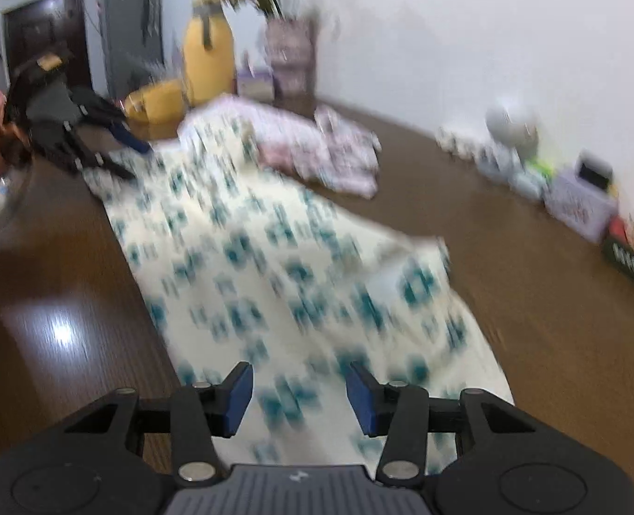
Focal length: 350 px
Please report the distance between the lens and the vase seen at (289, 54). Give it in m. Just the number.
0.825

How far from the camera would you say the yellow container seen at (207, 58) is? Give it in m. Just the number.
0.746

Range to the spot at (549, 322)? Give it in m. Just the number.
0.240

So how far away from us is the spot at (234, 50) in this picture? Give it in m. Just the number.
0.791

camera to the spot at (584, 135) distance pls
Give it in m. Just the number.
0.388

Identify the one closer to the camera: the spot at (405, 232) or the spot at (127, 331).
spot at (127, 331)

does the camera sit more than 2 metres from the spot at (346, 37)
No

